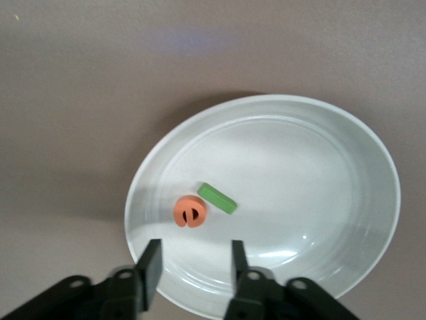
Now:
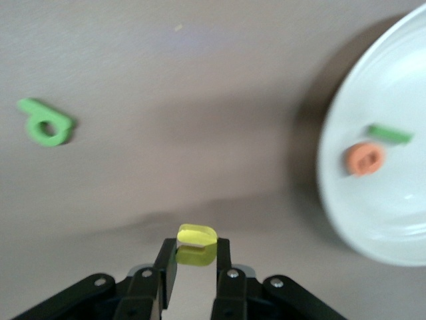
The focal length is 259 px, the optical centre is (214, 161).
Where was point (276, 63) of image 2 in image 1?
[122, 95]
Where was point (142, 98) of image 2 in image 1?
out of view
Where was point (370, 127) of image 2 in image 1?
[201, 185]
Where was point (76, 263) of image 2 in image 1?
out of view
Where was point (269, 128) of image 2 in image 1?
[105, 152]
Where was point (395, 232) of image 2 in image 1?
[208, 281]
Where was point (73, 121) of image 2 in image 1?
out of view
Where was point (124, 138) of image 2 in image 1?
out of view
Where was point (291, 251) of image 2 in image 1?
[110, 266]
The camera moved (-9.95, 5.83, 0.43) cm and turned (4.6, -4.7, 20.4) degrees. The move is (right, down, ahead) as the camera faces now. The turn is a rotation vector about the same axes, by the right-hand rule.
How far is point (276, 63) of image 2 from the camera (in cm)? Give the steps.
Match in image 1: (122, 95)
Lens distortion: small
With the camera's turn undone = (122, 95) rotated by (-4.6, 4.7, -20.4) degrees = (133, 149)
Parallax in x = 133 − 276 = -143 px
Pixels from centre = 133 − 214 = -81 px
Depth = (focal length × move right − pixels from centre × move ahead) ÷ parallax = (259 × (-9.95) − (-81) × 0.43) ÷ (-143) = (-2577.05 − (-34.83)) ÷ (-143) = -2542.22 ÷ (-143) = 17.8 cm
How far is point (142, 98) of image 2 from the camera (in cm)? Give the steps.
Match in image 1: out of view, so can't triangulate
Depth ≈ 17.6 cm
